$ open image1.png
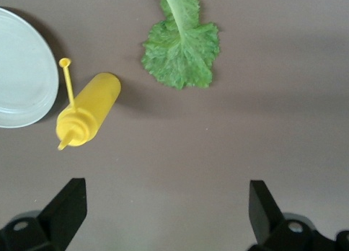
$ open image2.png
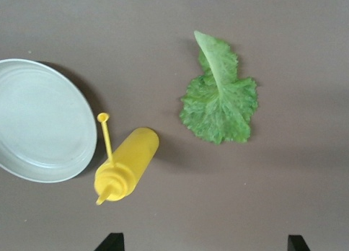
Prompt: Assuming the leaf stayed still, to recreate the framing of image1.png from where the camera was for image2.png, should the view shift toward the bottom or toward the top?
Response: Toward the bottom.

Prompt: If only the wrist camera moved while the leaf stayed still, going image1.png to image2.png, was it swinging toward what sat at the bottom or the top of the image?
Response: The top.

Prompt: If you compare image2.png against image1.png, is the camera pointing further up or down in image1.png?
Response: Down.

